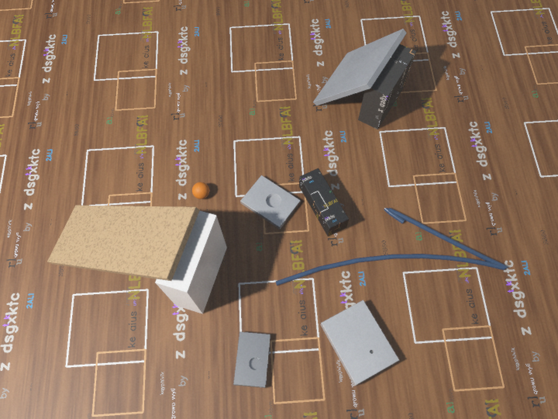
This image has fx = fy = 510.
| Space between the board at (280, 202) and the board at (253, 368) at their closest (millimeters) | 150 |
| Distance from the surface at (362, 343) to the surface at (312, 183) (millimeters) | 227 |
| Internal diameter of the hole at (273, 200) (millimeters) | 22 |
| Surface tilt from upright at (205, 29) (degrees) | 90 |
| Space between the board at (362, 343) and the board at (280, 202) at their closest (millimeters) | 145 |
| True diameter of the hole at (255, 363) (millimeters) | 15 |
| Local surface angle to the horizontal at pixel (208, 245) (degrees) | 88 |
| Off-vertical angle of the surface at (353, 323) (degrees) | 90 |
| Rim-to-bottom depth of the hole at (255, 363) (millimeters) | 4 |
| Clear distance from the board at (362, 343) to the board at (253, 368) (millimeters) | 68 |
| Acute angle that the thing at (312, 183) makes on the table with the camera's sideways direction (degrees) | 63 |
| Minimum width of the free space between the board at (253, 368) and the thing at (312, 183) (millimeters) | 160 |
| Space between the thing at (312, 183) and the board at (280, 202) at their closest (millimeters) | 10 |
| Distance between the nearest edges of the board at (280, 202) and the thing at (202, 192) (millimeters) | 47 |
